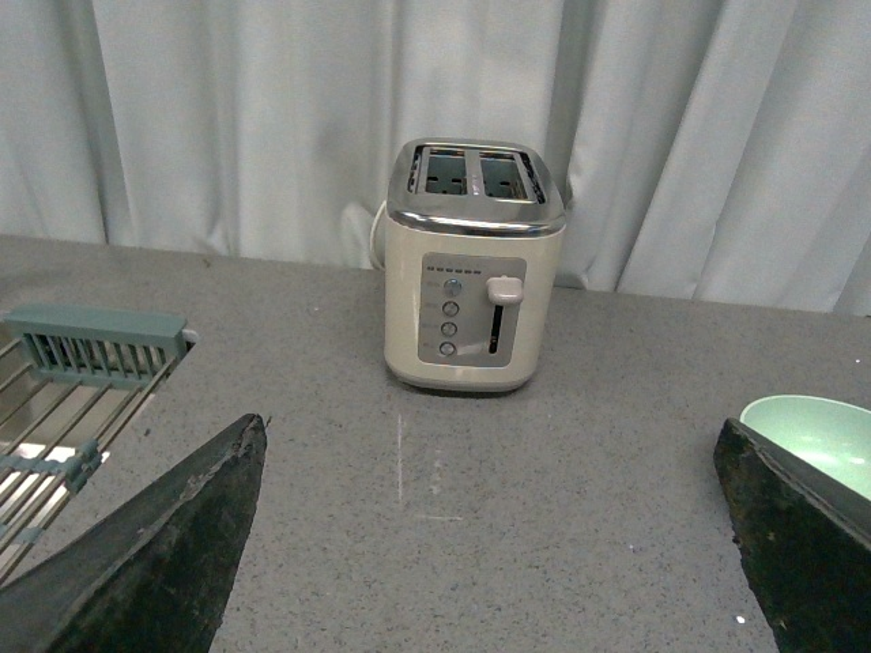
Suppose the camera sits at the origin with axes x right, y down, z forward. Where, in centimetres, is the toaster?

[3.3, -9.4, 42.6]

